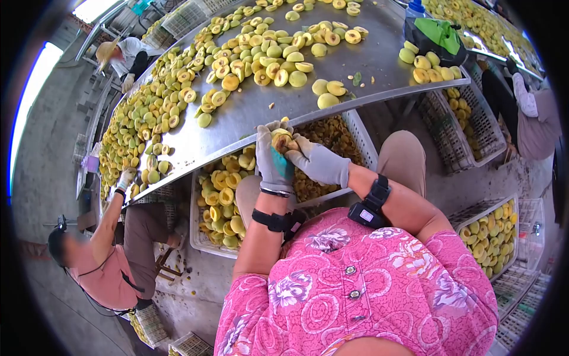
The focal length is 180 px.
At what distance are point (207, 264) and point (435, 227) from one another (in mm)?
1172

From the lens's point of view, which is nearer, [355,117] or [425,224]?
[425,224]

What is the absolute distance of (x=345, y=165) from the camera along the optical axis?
322 mm

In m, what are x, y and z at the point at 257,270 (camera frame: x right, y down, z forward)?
(-0.063, 0.177, 0.330)

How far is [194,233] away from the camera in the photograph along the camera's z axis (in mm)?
742

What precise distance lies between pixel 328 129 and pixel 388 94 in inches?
16.79

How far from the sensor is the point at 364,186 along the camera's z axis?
31.5 cm

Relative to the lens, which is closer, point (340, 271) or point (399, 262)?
point (399, 262)

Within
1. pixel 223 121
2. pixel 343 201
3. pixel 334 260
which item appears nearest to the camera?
pixel 334 260

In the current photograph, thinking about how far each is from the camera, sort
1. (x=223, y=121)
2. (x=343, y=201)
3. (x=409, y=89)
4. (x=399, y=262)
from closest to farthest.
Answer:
(x=399, y=262) → (x=409, y=89) → (x=223, y=121) → (x=343, y=201)

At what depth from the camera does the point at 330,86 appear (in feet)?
1.560

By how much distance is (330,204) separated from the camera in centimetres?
90.1

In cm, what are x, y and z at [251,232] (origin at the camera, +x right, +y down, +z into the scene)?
(-7.7, 10.4, 35.8)

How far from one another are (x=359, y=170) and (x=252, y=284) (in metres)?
0.282

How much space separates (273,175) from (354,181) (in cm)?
15.4

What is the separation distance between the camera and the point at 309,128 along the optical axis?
87.3 cm

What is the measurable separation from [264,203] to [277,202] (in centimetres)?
2.5

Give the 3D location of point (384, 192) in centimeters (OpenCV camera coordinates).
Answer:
(16.9, 2.0, 29.5)

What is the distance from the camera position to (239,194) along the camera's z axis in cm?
53.2

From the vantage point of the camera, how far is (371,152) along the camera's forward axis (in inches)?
23.50

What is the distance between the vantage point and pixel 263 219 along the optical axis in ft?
1.173

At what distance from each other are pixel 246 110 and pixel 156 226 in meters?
0.817
